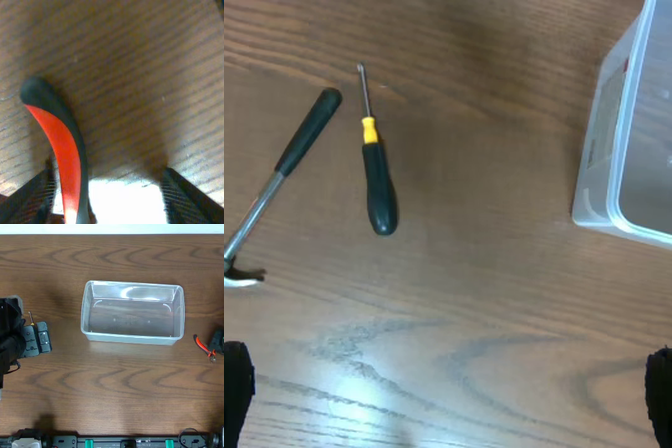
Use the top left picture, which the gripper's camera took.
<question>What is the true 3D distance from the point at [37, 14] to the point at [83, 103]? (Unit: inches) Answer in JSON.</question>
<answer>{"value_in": 1.6}</answer>
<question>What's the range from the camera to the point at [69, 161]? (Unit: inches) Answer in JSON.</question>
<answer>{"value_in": 3.3}</answer>
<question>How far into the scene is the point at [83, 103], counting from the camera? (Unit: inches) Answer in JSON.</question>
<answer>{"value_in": 3.4}</answer>
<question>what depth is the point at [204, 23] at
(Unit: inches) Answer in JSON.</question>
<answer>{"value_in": 3.1}</answer>
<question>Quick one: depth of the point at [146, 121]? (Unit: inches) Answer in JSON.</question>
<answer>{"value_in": 3.5}</answer>
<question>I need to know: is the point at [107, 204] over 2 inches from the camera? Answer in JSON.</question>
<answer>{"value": true}</answer>
